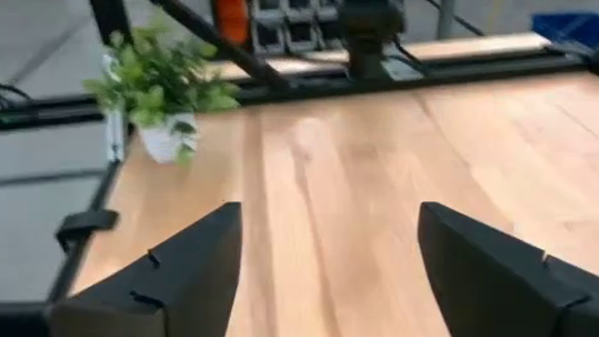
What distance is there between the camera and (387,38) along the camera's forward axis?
60.6 cm

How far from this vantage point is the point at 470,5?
3.506 meters

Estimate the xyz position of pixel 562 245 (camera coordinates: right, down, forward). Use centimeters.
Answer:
(24.0, 7.0, 38.8)

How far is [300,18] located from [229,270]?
221.3 centimetres

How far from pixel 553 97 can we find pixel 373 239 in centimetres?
39.3

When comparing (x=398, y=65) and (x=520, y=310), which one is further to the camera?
(x=398, y=65)

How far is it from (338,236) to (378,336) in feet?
0.349

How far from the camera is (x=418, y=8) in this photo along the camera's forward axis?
137.60 inches

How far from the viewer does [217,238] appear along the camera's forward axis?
0.266 feet

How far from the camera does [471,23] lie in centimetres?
314.4

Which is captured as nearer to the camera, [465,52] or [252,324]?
[252,324]

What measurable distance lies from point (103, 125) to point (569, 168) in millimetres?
620

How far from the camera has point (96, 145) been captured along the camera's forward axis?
2.060 feet

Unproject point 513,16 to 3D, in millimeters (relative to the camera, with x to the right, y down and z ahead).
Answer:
(1664, -1190, 3212)

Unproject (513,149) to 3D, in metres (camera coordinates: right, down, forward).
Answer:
(0.259, -0.024, 0.509)

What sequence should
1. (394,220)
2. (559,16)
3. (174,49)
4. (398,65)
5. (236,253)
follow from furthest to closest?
(559,16) → (398,65) → (174,49) → (394,220) → (236,253)

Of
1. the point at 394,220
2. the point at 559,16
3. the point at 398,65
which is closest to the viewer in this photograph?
the point at 394,220

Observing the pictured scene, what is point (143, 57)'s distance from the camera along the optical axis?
0.474 metres

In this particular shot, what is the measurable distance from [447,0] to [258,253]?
2518mm

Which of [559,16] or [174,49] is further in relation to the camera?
[559,16]

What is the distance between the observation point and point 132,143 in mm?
567

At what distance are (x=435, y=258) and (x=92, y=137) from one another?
2.099 feet

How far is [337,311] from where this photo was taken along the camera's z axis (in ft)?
1.135
